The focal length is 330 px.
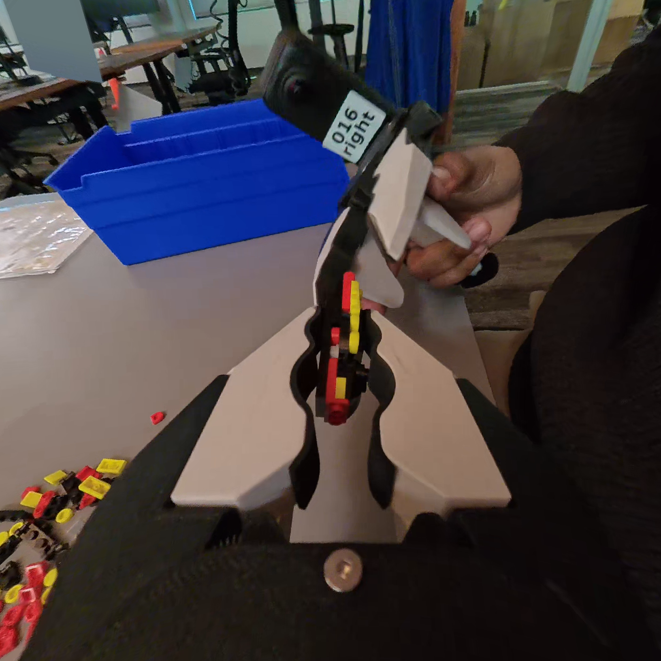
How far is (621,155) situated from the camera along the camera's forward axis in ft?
0.773

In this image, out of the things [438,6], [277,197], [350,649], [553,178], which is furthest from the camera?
[438,6]

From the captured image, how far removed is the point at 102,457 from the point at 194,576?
22.9cm

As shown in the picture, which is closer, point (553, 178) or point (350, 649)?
point (350, 649)

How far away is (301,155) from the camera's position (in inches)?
13.82

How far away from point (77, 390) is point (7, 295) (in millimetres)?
225

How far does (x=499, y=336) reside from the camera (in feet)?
0.964

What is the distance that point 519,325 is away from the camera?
1.174 meters

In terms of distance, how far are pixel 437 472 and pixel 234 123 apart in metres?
0.562

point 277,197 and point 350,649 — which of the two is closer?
point 350,649

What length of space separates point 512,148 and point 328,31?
1794 millimetres

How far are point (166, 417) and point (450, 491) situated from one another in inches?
9.20

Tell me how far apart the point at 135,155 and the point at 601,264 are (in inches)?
22.95

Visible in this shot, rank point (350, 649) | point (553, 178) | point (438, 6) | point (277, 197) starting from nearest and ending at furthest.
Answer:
point (350, 649) < point (553, 178) < point (277, 197) < point (438, 6)

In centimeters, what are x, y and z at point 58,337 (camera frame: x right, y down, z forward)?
(-26.0, 0.9, 33.2)

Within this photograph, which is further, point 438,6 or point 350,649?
point 438,6

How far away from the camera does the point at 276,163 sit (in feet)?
1.159

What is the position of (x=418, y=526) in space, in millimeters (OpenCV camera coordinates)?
(16, 36, 56)

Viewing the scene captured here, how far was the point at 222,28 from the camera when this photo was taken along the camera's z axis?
15.918ft

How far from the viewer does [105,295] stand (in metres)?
0.373

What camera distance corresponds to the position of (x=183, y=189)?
357 millimetres

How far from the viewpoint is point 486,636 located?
0.040 m

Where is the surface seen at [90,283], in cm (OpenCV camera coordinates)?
(-27.3, -5.2, 39.6)
